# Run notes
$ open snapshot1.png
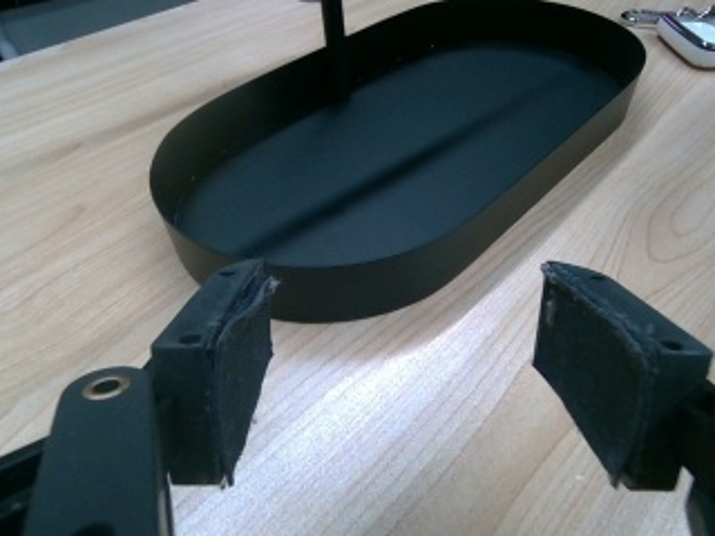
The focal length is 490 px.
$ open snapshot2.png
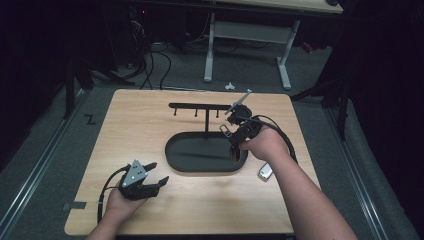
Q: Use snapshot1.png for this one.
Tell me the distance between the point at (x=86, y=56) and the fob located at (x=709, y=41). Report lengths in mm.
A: about 446 millimetres
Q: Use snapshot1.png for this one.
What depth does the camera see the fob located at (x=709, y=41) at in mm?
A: about 309 millimetres
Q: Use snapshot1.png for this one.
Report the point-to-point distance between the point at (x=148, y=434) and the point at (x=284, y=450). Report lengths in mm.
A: about 97 millimetres
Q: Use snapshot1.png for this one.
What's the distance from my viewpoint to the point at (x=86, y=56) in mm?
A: about 379 millimetres
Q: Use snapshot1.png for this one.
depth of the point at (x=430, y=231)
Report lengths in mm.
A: about 215 millimetres
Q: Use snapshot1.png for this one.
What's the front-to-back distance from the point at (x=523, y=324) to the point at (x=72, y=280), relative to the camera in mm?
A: about 28 millimetres
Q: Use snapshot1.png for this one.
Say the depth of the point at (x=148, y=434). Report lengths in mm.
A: about 61 millimetres
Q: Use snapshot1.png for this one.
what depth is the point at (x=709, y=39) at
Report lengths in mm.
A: about 313 millimetres
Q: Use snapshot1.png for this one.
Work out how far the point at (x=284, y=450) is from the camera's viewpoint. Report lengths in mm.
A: about 151 millimetres
